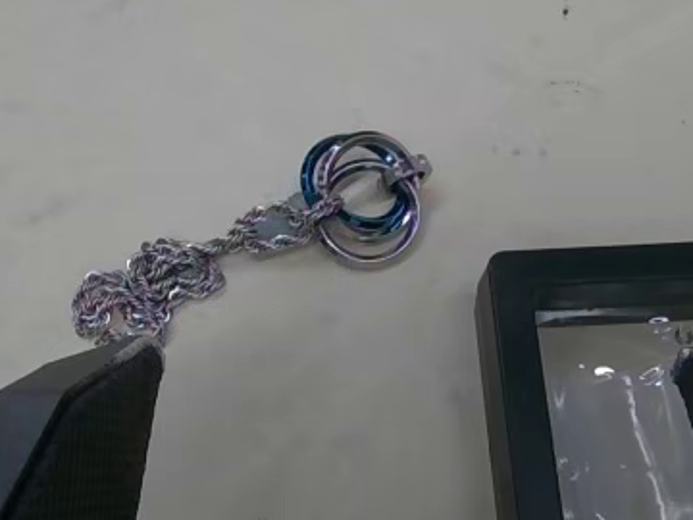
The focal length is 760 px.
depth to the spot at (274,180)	149 millimetres
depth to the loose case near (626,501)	111 millimetres
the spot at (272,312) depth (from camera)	136 millimetres
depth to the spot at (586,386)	121 millimetres
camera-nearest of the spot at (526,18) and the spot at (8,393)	The spot at (8,393)
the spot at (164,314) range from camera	136 millimetres
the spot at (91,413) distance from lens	77 millimetres
